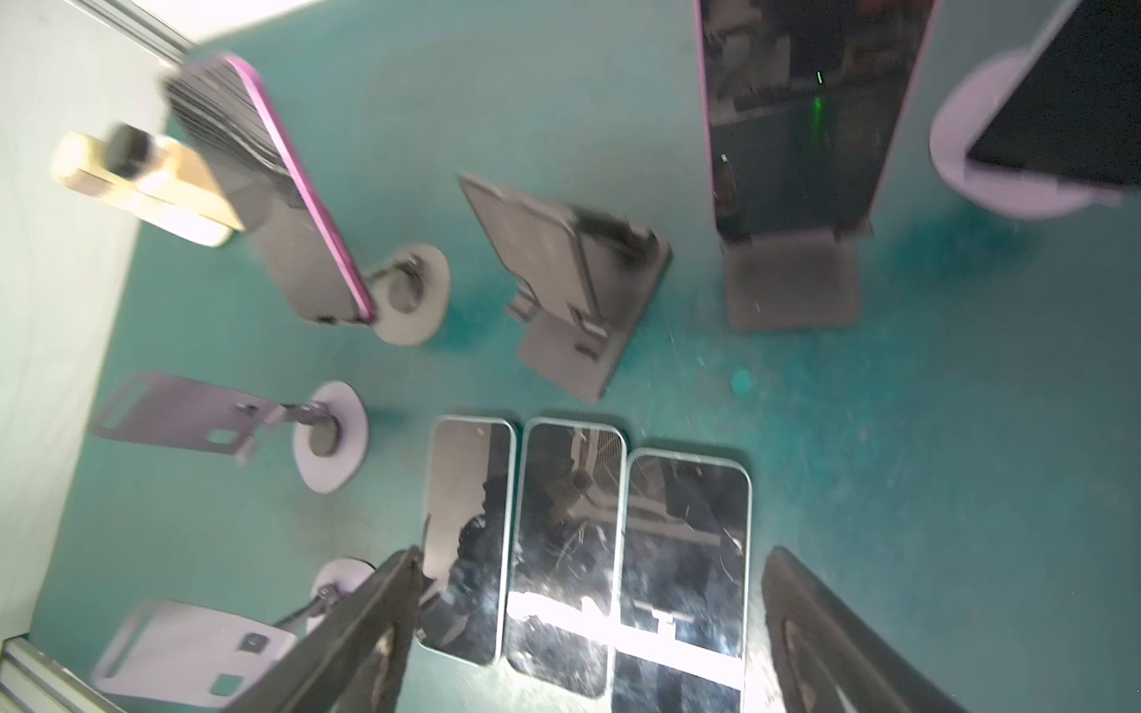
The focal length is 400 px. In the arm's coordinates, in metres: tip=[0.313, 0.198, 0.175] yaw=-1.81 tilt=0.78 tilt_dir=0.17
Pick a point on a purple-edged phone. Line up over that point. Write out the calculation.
Purple-edged phone: at (216, 92)
Spot straight below the gripper: (684, 495)
Offset right in the image ≈ -0.212 m
Offset up in the image ≈ 0.199 m
Image right, in the arm's axes = (cos(yaw), sin(yaw)) = (cos(-1.81), sin(-1.81)) = (-0.237, -0.972)
Image up, in the arm's axes = (-sin(yaw), cos(yaw)) = (0.972, -0.237)
Move = offset right · image right + offset up · image up = -0.212 · (-0.237, -0.972) + 0.199 · (0.972, -0.237) = (0.244, 0.159) m
Goal = tip + move = (0.313, 0.198) + (0.244, 0.159) = (0.557, 0.357) m
Length of the move = √(0.244² + 0.159²) = 0.291 m
Lined up already (within 0.02 m)? 0.291 ≥ 0.02, so no
